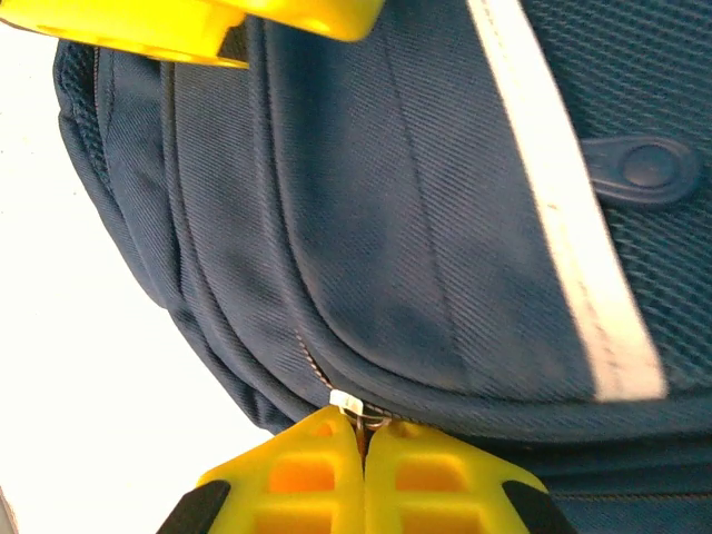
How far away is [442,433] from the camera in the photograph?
0.077m

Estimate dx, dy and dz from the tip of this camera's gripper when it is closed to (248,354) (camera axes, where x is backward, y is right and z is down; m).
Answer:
(-0.018, -0.029, -0.013)

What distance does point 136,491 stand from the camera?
20.3 cm

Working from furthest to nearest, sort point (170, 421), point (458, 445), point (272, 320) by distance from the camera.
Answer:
point (170, 421) → point (272, 320) → point (458, 445)

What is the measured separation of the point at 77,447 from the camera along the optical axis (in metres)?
0.210

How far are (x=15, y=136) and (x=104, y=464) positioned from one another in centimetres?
17.8

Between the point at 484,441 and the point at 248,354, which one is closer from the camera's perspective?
the point at 484,441

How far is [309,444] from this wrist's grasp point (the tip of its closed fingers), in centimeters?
2.2

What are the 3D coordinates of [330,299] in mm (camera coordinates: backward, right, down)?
(-86, -5, 6)

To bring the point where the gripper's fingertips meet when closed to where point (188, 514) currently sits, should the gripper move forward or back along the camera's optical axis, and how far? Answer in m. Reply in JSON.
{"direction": "back", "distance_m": 0.038}

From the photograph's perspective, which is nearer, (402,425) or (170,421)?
(402,425)

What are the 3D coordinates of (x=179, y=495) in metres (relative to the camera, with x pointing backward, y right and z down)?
(-0.200, -0.082, 0.104)

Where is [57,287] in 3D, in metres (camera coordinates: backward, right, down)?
(-0.220, -0.153, 0.008)

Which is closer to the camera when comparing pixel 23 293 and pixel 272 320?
pixel 272 320

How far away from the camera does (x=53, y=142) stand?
0.227 m

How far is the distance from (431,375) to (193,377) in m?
0.158

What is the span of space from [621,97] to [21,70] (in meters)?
0.290

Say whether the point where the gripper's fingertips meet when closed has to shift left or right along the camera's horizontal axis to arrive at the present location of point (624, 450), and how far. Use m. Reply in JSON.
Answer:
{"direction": "right", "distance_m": 0.044}

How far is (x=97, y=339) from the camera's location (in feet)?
0.700

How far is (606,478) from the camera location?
0.079 metres

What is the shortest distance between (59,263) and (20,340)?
1.76 inches

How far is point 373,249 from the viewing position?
0.086m

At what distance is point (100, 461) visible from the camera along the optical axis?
20.8 centimetres

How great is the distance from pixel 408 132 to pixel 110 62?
0.100 metres

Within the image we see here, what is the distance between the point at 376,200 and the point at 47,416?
0.221 metres

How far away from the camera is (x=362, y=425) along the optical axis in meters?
0.082

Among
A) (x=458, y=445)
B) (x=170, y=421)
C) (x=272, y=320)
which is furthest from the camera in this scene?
(x=170, y=421)
